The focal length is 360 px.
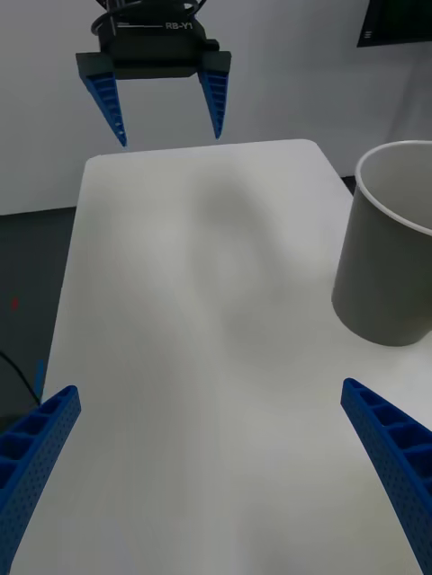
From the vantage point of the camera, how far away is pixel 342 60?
167.0cm

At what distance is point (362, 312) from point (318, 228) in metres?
0.258

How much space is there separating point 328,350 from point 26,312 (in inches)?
55.13

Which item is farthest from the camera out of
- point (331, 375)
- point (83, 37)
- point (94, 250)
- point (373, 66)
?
point (373, 66)

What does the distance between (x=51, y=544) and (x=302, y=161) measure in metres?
0.876

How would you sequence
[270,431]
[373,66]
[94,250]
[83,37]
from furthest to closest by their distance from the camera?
[373,66] → [83,37] → [94,250] → [270,431]

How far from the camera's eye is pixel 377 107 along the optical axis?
1881 millimetres

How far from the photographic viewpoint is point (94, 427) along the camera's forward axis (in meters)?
0.451

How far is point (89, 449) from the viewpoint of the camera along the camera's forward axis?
1.418 feet

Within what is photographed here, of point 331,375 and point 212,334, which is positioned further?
point 212,334

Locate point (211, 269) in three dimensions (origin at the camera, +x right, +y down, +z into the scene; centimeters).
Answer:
(-0.1, -3.7, 63.9)

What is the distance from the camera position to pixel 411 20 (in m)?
1.251

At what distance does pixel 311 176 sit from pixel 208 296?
1.439 feet

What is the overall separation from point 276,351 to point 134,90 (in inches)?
60.48

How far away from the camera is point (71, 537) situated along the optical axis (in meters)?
0.372

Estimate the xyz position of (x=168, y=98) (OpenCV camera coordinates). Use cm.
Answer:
(-20.5, -90.5, 165.3)

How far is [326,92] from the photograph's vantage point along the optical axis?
1.773 metres

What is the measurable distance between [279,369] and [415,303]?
19.7 centimetres

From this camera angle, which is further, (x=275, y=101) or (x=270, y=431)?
(x=275, y=101)

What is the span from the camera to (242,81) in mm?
1658

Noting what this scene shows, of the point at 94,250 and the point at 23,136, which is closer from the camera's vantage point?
the point at 94,250

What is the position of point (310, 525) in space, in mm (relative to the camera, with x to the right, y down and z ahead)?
(107, 258, 383)

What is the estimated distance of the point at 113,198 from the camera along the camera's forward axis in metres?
0.782
